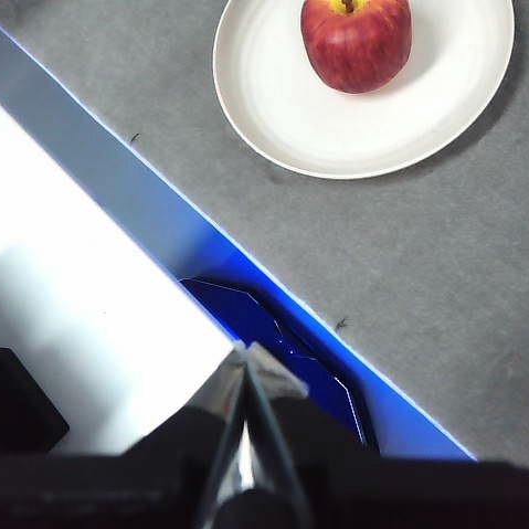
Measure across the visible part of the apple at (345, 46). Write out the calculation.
Real span ≈ 6.6 cm
Endpoints: (305, 46), (410, 46)
Apparent span = 410 − 305 = 105 px
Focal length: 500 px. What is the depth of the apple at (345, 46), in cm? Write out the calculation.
Depth = focal length × real span ÷ apparent span = 500 × 6.6 ÷ 105 = 31.4 cm
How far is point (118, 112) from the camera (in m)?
0.411
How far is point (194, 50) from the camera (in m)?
0.405
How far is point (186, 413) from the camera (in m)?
0.093
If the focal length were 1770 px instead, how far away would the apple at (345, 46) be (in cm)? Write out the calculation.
Depth = focal length × real span ÷ apparent span = 1770 × 6.6 ÷ 105 = 111.3 cm
